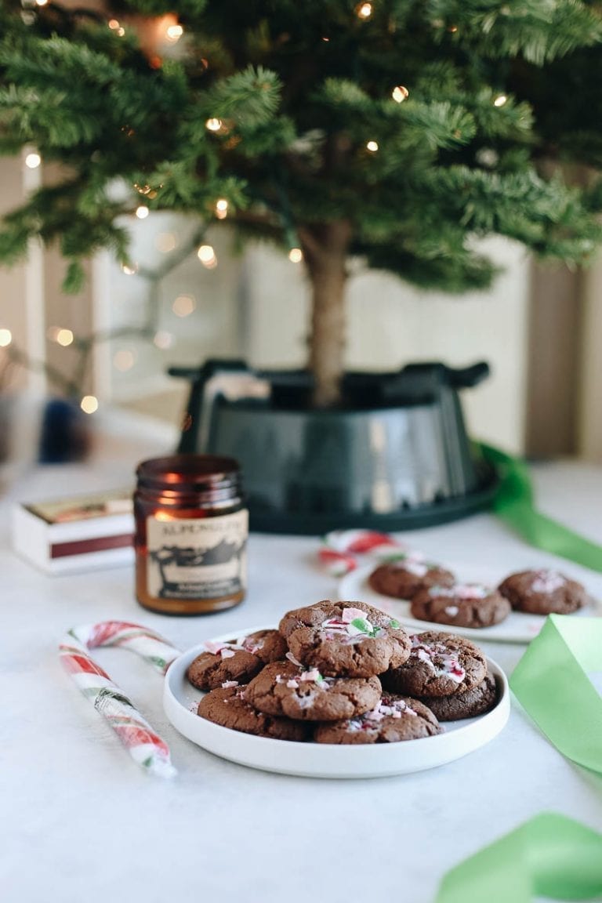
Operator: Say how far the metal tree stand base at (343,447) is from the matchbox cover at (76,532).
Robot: 21 centimeters
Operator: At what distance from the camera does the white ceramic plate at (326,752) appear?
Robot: 69 centimeters
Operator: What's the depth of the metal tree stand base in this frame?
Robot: 107 centimeters
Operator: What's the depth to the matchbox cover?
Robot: 99 centimeters
